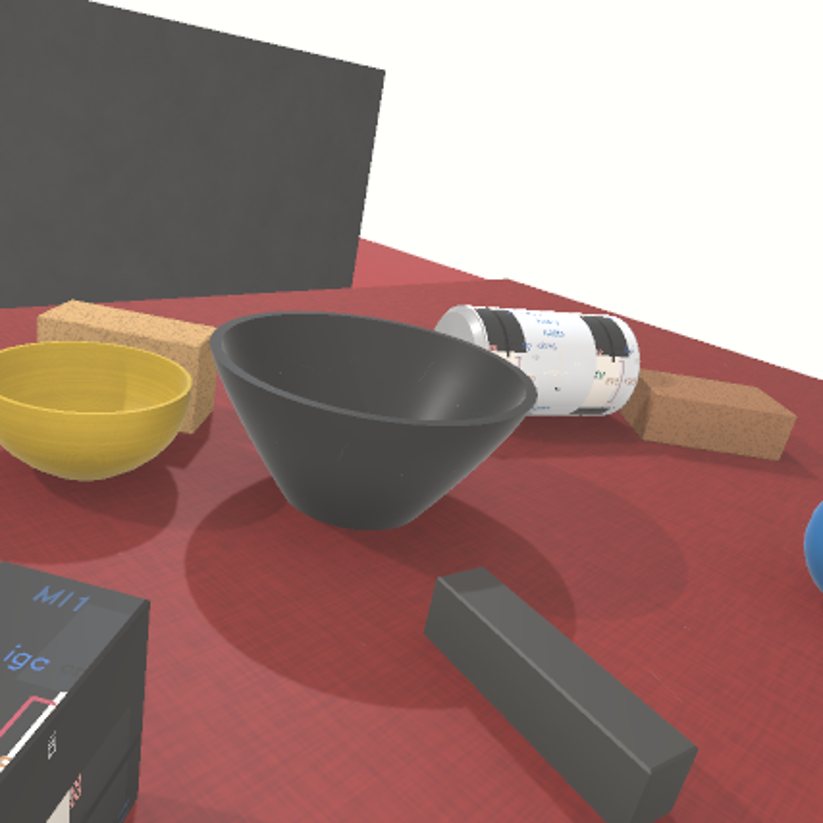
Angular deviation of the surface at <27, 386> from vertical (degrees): 21
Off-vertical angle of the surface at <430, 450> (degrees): 25
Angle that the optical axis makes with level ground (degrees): 21
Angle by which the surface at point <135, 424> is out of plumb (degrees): 4
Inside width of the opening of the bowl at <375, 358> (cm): 13.1
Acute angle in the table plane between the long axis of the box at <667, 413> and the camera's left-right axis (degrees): 3
